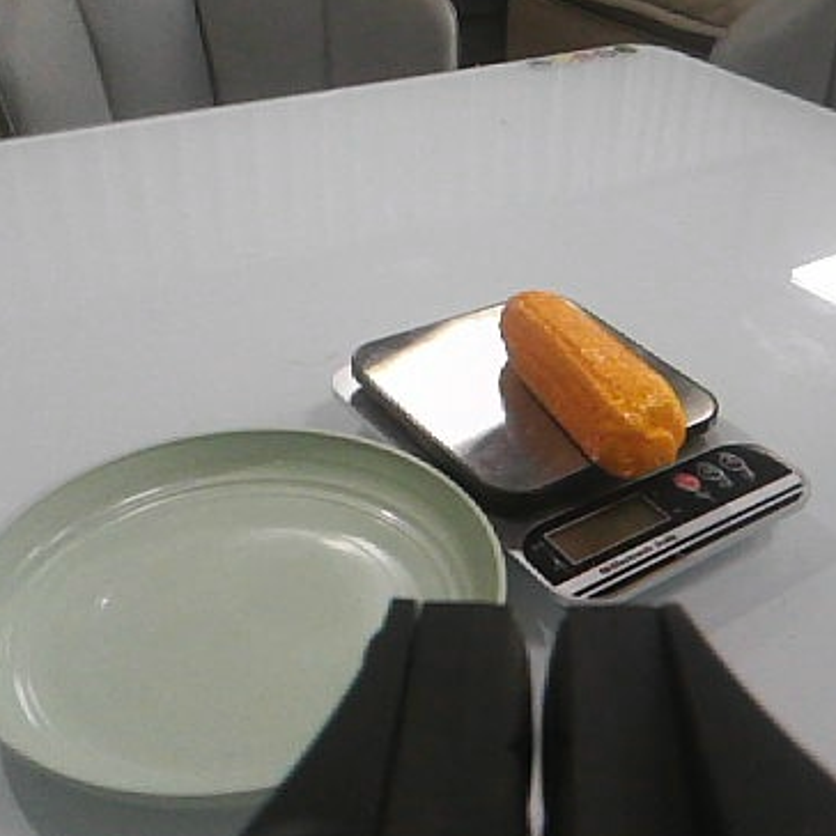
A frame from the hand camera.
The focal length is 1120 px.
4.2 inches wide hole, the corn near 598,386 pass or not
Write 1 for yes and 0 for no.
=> 1
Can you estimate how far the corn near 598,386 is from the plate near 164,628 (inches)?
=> about 8 inches
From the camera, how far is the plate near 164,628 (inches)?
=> about 17 inches
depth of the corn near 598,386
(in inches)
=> about 19 inches
